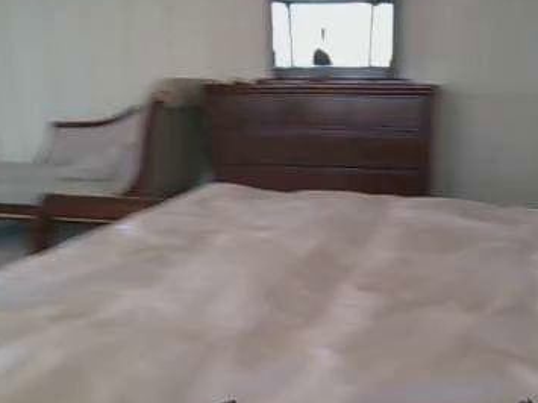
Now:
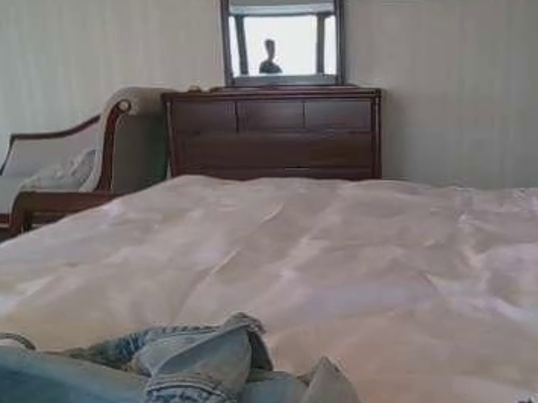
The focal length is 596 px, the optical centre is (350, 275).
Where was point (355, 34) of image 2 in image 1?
[410, 24]
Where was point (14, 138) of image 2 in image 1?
[53, 126]
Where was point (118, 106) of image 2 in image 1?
[158, 99]
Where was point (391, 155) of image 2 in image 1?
[444, 157]
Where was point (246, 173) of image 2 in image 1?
[288, 172]
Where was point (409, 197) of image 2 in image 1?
[473, 224]
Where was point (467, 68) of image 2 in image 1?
[530, 65]
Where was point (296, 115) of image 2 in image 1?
[343, 112]
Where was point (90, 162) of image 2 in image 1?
[127, 155]
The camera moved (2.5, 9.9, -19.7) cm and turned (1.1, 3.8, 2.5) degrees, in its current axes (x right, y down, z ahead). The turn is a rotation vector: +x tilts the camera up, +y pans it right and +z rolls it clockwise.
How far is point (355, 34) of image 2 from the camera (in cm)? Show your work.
In image 1: (410, 24)
Lens distortion: small
Without the rotation = (410, 24) rotated by (-1.1, -3.8, -2.5) degrees = (359, 37)
Shift in x = 359 − 355 = 4 px, too small to triangulate
Estimated depth ≈ 340.6 cm
